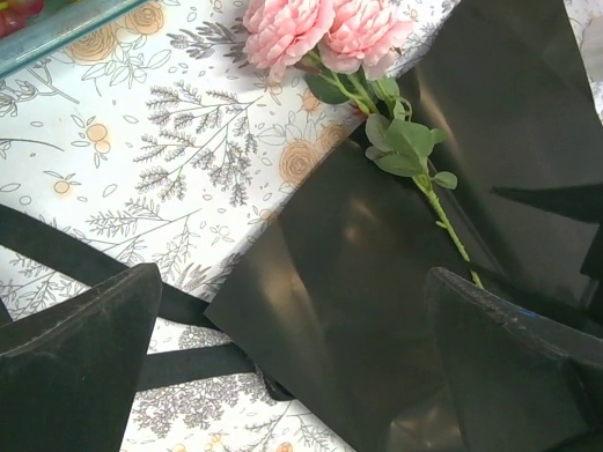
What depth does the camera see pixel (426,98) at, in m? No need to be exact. 0.43 m
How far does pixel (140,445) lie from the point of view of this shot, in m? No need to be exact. 0.33 m
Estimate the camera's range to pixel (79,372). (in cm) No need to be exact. 10 cm
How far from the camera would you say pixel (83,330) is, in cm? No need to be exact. 10 cm
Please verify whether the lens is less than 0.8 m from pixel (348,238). Yes
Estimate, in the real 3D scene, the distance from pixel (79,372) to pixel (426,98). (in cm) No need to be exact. 40 cm
